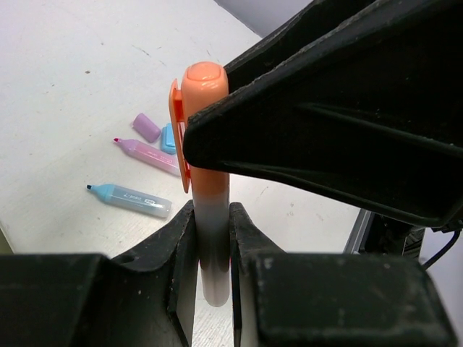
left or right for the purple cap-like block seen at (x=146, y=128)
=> Left, as far as I can tell.
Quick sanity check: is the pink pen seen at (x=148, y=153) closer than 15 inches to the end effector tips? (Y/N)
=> Y.
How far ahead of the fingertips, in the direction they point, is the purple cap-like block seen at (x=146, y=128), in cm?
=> The purple cap-like block seen at (x=146, y=128) is 22.5 centimetres ahead.
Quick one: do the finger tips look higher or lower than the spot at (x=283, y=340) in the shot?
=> In the shot, the finger tips appear higher than the spot at (x=283, y=340).
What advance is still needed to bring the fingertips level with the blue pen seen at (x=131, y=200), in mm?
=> 115 millimetres forward.
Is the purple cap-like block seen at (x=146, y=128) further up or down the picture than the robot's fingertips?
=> The purple cap-like block seen at (x=146, y=128) is further up in the picture.
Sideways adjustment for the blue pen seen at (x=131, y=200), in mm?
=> 112 millimetres left, more or less.
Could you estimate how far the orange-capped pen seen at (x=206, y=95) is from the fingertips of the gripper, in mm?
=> 77 millimetres, roughly.
